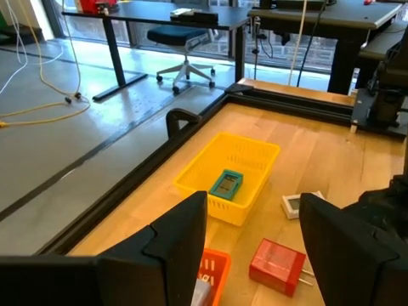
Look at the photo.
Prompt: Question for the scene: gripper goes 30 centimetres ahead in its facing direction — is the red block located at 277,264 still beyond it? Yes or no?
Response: no

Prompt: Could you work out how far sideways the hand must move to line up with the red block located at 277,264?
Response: 4.8 centimetres to the right

